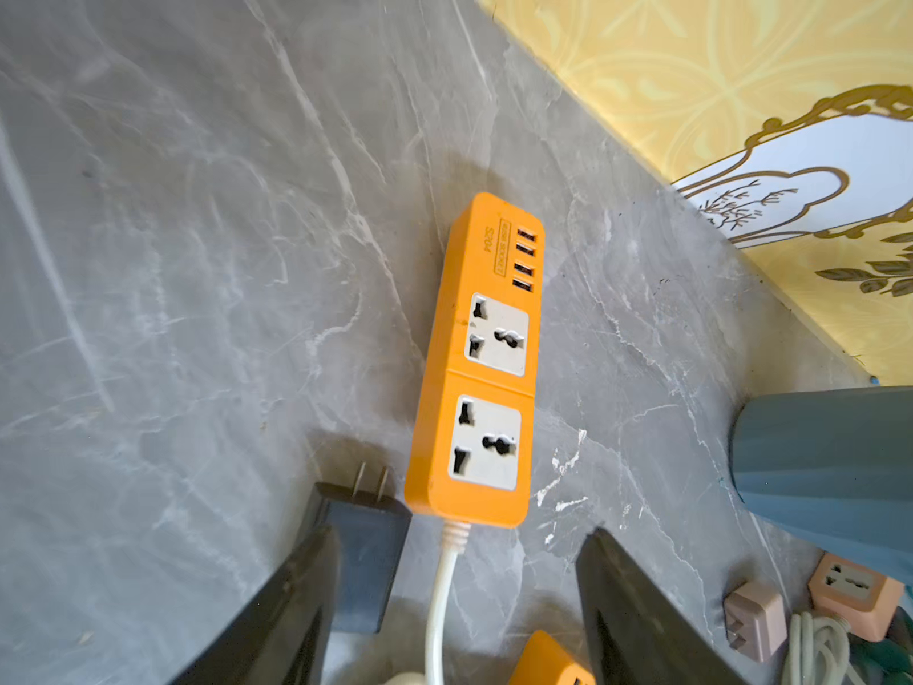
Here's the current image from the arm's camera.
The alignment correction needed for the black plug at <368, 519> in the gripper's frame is 4.0 cm to the left and 6.5 cm down.
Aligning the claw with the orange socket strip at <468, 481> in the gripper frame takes 0.6 cm to the right and 3.8 cm down.
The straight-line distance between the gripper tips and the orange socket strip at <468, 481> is 6.8 cm.
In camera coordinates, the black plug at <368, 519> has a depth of 17.7 cm.
